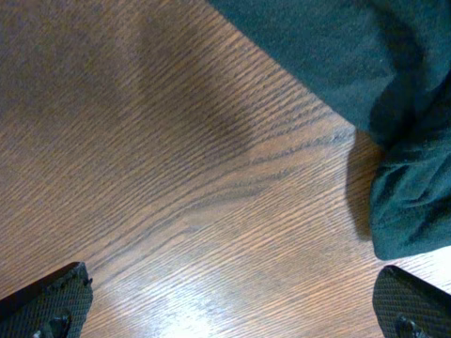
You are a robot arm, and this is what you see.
To be level with the dark garment at (x=419, y=66), the gripper must still advance 4.7 centimetres.
The horizontal offset in the image from the tool tip to the dark garment at (x=419, y=66) is 7.0 centimetres right.
To aim directly at the dark garment at (x=419, y=66), the end effector must shift, in its own camera frame, up.
